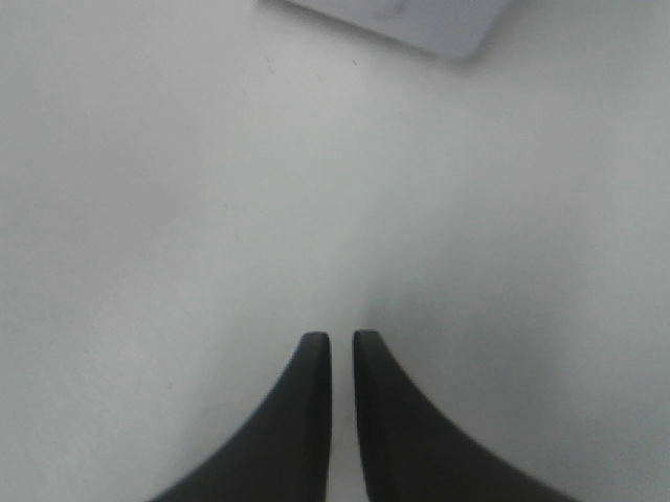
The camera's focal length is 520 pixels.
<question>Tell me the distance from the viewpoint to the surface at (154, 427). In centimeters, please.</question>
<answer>Along the camera's viewing axis, the surface at (154, 427) is 18.0 cm out.</answer>
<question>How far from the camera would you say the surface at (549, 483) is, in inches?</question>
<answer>The camera is separated from the surface at (549, 483) by 7.4 in.</answer>
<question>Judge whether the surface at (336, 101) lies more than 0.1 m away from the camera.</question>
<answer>Yes.</answer>
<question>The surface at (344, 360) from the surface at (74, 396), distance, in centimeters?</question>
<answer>distance from the surface at (344, 360) to the surface at (74, 396) is roughly 9.3 cm</answer>
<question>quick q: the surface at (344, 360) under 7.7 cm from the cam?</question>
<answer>No.</answer>
